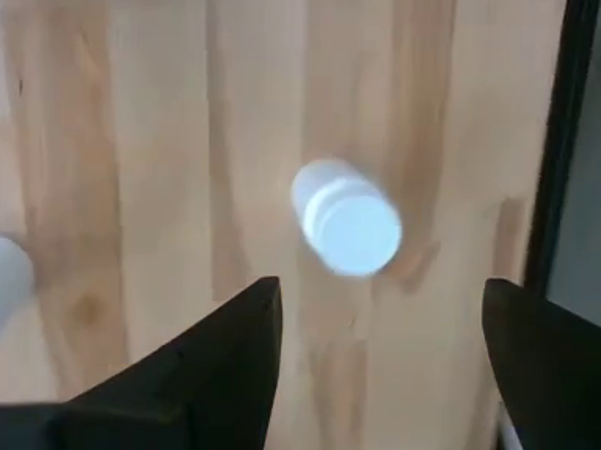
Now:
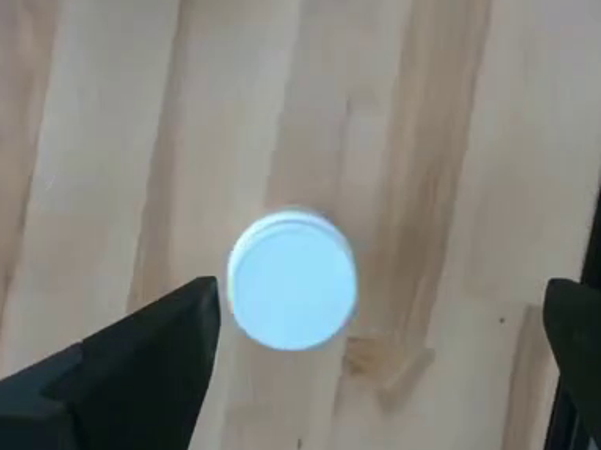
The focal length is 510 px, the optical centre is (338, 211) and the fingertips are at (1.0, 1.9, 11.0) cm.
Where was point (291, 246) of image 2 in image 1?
[355, 210]
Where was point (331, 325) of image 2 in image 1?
[387, 256]
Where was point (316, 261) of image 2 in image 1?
[372, 216]
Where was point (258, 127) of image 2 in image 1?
[287, 97]
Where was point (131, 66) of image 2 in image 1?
[176, 67]
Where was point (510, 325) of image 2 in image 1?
[490, 217]
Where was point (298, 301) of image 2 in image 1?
[364, 245]
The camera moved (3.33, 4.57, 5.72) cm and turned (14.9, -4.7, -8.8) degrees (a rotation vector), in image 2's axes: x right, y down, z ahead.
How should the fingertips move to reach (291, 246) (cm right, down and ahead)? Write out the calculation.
Same point in image 1: (355, 210)
Lens distortion: small
Without the rotation = (355, 210) rotated by (-14.9, 4.7, 8.8) degrees = (388, 352)
Disparity in y = 352 - 246 = 106 px
Pixels from centre = 352 - 211 = 141 px
Depth = (focal length × move down - pixels from centre × move ahead) / disparity = (510 × 4.57 - 141 × 5.72) / 106 = (2330.7 - 806.52) / 106 = 1524.18 / 106 = 14.4 cm
Right of the camera = (x - centre x) × depth / focal length = (291 - 338) × 14.4 / 510 = -1.3 cm
Down from the camera = (y - centre y) × depth / focal length = (246 - 211) × 14.4 / 510 = 1.0 cm
From the fingertips = (right, down, depth) - fingertips = (-1.3, 1.0, 14.4) - (1.0, 1.9, 11.0) = (-2.3, -0.9, 3.4) cm
Between the fingers? no
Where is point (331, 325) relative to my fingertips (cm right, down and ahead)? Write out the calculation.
Same point in image 1: (387, 256)
Lens distortion: small
Without the rotation = (387, 256) rotated by (-14.9, 4.7, 8.8) degrees = (415, 408)
Disparity in x = 415 - 331 = 84 px
Pixels from centre = 415 - 338 = 77 px
Depth = (focal length × move right - pixels from centre × move ahead) / disparity = (510 × 3.33 - 77 × 5.72) / 84 = (1698.3 - 440.44) / 84 = 1257.86 / 84 = 15.0 cm
Right of the camera = (x - centre x) × depth / focal length = (331 - 338) × 15.0 / 510 = -0.2 cm
Down from the camera = (y - centre y) × depth / focal length = (325 - 211) × 15.0 / 510 = 3.4 cm
From the fingertips = (right, down, depth) - fingertips = (-0.2, 3.4, 15.0) - (1.0, 1.9, 11.0) = (-1.2, 1.5, 4.0) cm
Between the fingers? no
